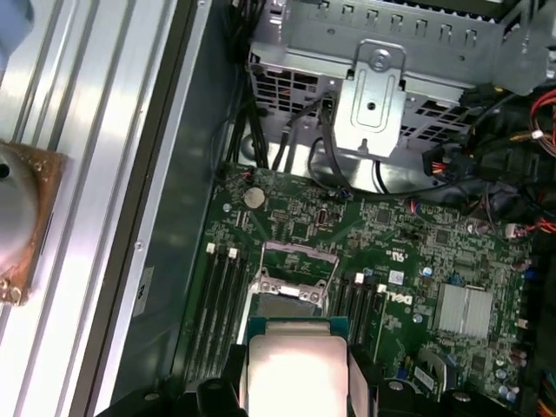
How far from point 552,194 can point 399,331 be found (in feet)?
0.569

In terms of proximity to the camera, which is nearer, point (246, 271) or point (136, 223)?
point (136, 223)

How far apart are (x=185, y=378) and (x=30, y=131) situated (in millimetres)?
300

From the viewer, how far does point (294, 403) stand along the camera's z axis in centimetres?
14.1

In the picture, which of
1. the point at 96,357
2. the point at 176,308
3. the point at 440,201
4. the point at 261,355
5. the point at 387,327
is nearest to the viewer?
the point at 261,355

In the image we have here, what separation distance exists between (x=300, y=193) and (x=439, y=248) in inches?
5.53

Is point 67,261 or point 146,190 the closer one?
point 146,190

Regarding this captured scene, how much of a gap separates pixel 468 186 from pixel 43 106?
44.0 cm

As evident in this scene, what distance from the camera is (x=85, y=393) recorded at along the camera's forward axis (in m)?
0.168

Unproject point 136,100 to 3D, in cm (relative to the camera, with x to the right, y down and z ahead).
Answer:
(-15.0, -11.9, 36.2)

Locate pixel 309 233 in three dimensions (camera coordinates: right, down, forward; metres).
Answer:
(0.030, 0.020, 0.325)

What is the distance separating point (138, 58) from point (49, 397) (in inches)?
14.06

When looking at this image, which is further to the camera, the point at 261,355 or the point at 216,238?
the point at 216,238

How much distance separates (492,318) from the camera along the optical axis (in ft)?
1.028

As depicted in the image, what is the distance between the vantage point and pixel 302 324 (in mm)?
152

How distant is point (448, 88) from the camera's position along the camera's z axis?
0.254 m

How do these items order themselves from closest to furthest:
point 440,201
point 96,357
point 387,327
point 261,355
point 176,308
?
1. point 261,355
2. point 96,357
3. point 176,308
4. point 387,327
5. point 440,201

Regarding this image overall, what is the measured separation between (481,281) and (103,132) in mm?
404

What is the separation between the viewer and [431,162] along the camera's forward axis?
29.1 cm

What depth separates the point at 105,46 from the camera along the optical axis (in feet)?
1.215

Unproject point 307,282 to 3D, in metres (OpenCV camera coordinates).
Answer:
(0.028, 0.065, 0.320)

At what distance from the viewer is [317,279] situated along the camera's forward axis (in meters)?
0.320

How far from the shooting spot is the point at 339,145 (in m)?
0.250
